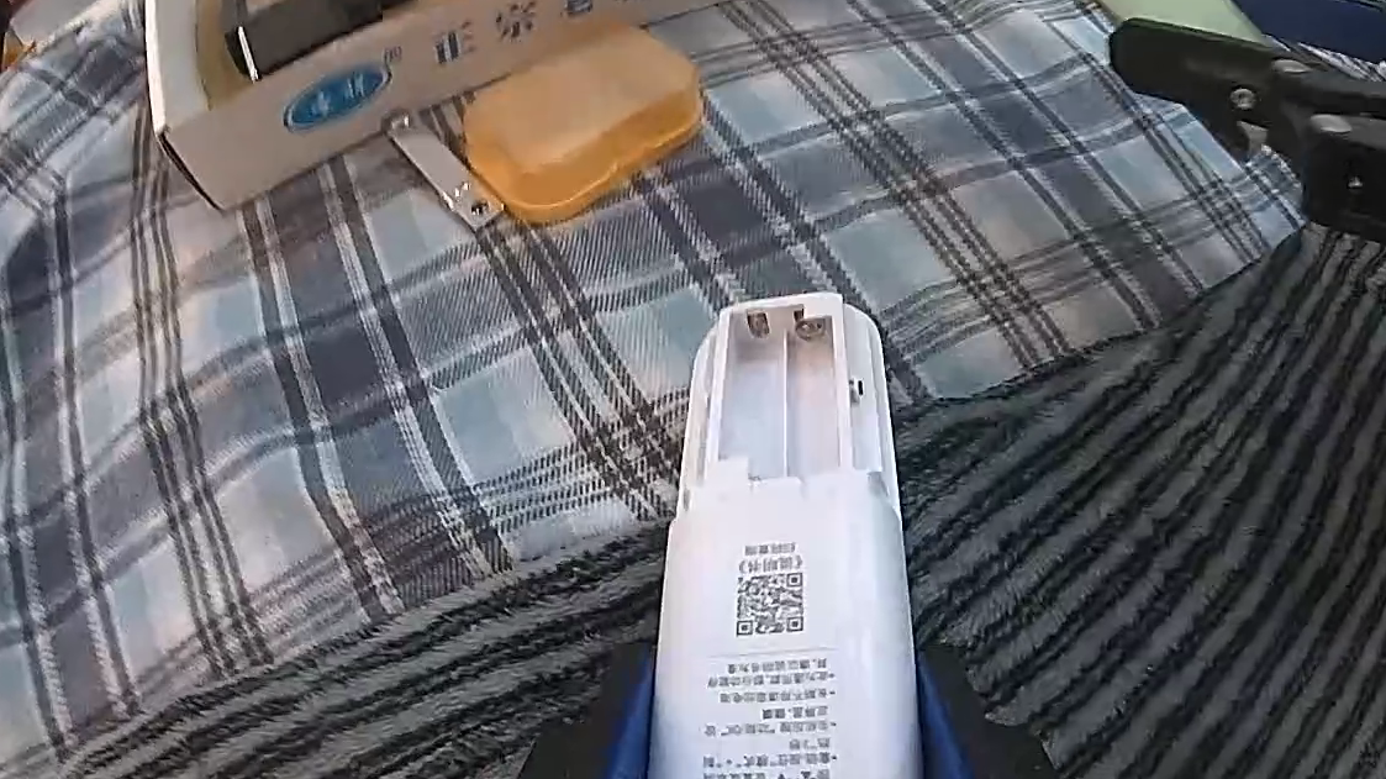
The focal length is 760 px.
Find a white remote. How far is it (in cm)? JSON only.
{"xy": [780, 725], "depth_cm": 10.5}
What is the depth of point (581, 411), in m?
0.158
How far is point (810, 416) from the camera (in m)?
0.143
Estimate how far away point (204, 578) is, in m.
0.132
